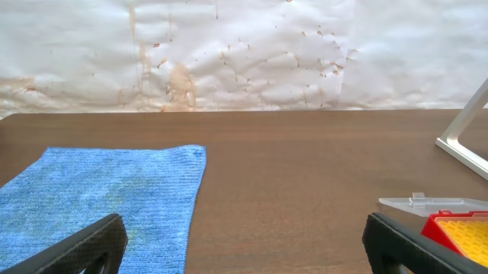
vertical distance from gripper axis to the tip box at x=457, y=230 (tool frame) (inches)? down 4.3
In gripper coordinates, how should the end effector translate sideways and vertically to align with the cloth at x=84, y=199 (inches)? left 9.0 / down 6.1
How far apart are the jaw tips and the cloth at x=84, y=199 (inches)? 13.1
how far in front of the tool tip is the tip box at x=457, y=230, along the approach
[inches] 4.4
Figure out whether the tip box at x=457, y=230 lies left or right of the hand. right
